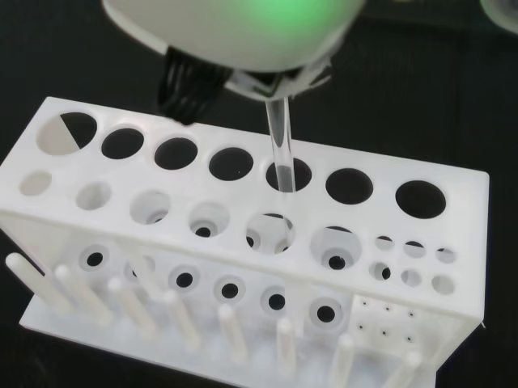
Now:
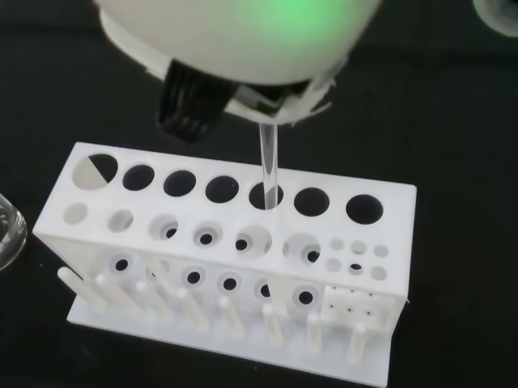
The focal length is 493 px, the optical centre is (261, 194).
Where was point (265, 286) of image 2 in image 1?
[276, 296]
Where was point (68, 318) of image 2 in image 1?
[21, 322]
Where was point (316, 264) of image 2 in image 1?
[354, 268]
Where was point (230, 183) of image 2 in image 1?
[242, 156]
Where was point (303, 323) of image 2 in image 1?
[325, 348]
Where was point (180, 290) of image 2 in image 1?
[167, 294]
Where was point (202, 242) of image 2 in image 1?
[198, 237]
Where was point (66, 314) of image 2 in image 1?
[20, 316]
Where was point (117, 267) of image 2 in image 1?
[89, 262]
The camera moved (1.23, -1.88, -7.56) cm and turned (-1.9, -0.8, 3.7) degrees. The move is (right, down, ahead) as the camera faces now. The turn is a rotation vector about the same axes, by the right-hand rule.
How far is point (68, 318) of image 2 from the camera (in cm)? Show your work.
In image 1: (21, 322)
Lens distortion: small
Corrected for the turn = (21, 322) rotated by (1.9, 0.8, -3.7) degrees = (40, 319)
Shift in x = 40 - 68 = -28 px
Pixels from centre = 40 - 261 = -221 px
Depth = (focal length * move right - pixels from centre * move ahead) / shift = (493 * 1.23 - (-221) * (-7.56)) / (-28) = (606.39 - 1670.76) / (-28) = -1064.37 / (-28) = 38.0 cm
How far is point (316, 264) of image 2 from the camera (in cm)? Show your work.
In image 1: (354, 268)
Lens distortion: small
Corrected for the turn = (354, 268) rotated by (1.9, 0.8, -3.7) degrees = (365, 245)
Shift in x = 365 - 316 = 49 px
Pixels from centre = 365 - 261 = 104 px
Depth = (focal length * move right - pixels from centre * move ahead) / shift = (493 * 1.23 - 104 * (-7.56)) / 49 = (606.39 - (-786.24)) / 49 = 1392.63 / 49 = 28.4 cm
